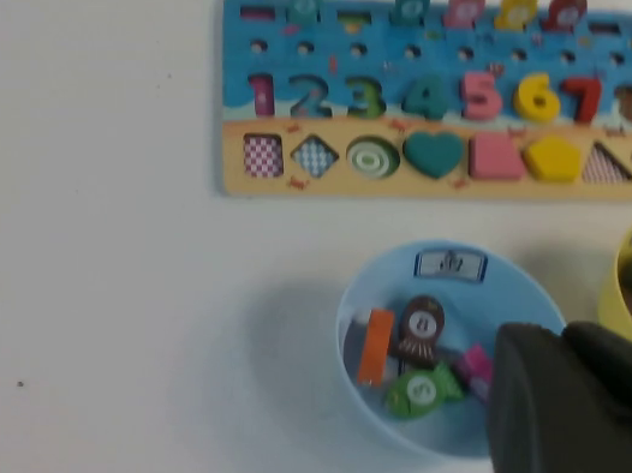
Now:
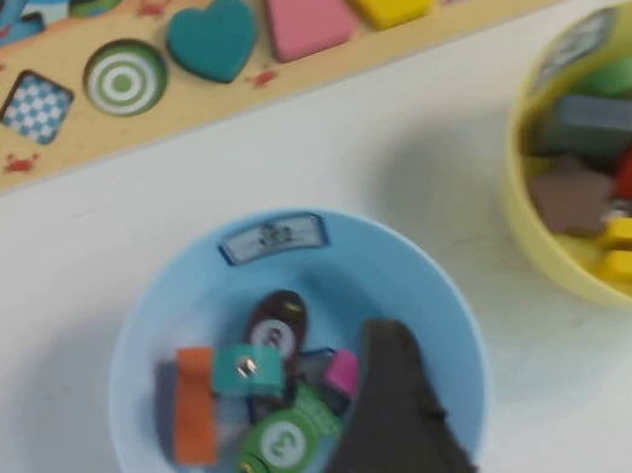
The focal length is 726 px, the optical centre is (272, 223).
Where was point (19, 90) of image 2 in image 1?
[305, 144]
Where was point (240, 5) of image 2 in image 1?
[456, 139]
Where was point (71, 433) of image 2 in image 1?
[286, 346]
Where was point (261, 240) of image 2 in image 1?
[441, 263]
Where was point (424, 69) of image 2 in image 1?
[562, 215]
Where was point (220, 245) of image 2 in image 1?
[418, 254]
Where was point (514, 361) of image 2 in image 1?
hidden
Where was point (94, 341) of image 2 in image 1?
[313, 298]
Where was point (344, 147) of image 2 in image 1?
[497, 243]
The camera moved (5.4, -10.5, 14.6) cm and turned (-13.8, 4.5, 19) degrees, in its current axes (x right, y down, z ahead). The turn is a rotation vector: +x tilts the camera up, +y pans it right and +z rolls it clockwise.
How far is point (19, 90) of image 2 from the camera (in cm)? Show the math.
Match in image 1: (305, 144)
Lens distortion: small
With the camera's turn undone = (305, 144) rotated by (13.8, -4.5, -19) degrees = (190, -36)
Shift in x = 190 - 19 = 171 px
Pixels from centre = 190 - 272 = -82 px
Depth = (focal length · move right - pixels from centre · move ahead) / shift = (726 · 5.4 - (-82) · 14.6) / 171 = (3920.4 - (-1197.2)) / 171 = 5117.6 / 171 = 29.9 cm
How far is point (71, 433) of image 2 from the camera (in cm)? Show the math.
Match in image 1: (286, 346)
Lens distortion: small
With the camera's turn undone = (286, 346) rotated by (13.8, -4.5, -19) degrees = (240, 171)
Shift in y = 171 - 433 = -262 px
Pixels from centre = 171 - 223 = -52 px
Depth = (focal length · move down - pixels from centre · move ahead) / shift = (726 · (-10.5) - (-52) · 14.6) / (-262) = (-7623 - (-759.2)) / (-262) = -6863.8 / (-262) = 26.2 cm
